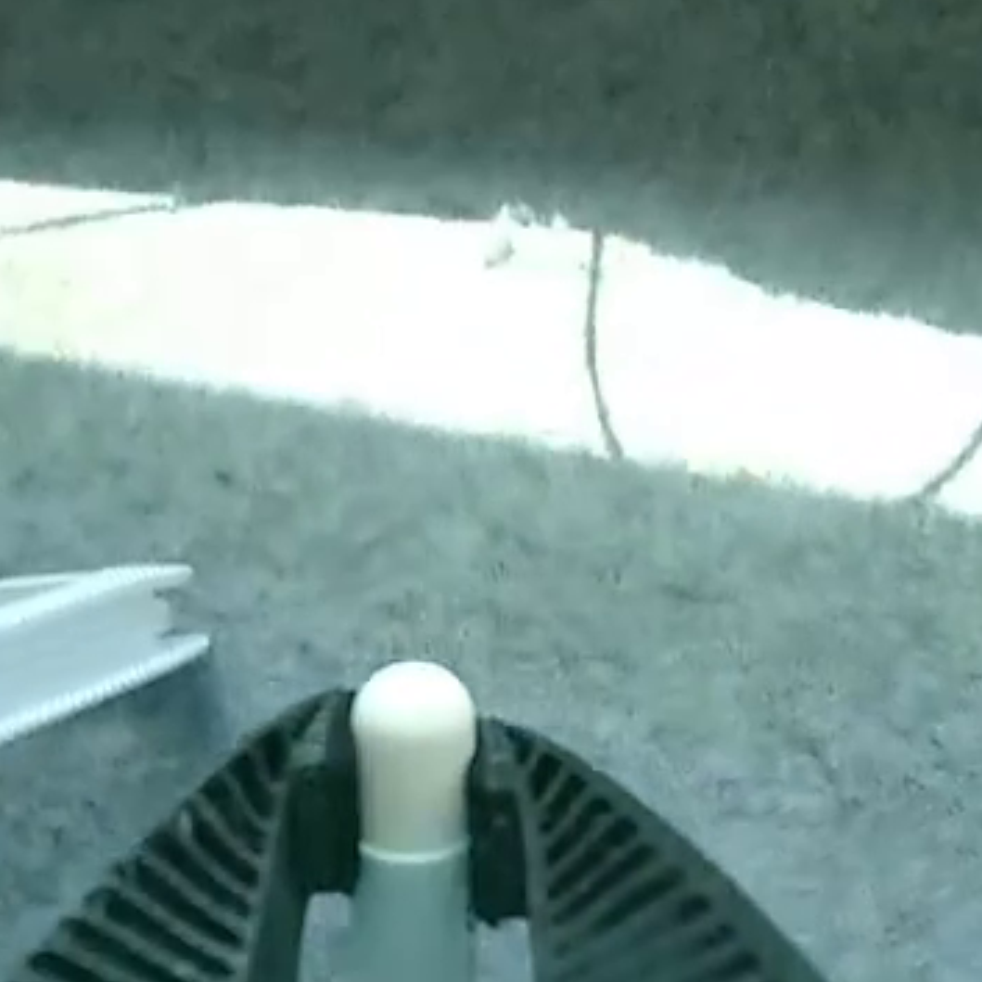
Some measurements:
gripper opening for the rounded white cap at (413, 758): 1.1 cm
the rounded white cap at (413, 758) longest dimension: 1.8 cm
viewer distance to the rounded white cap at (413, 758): 11.9 cm
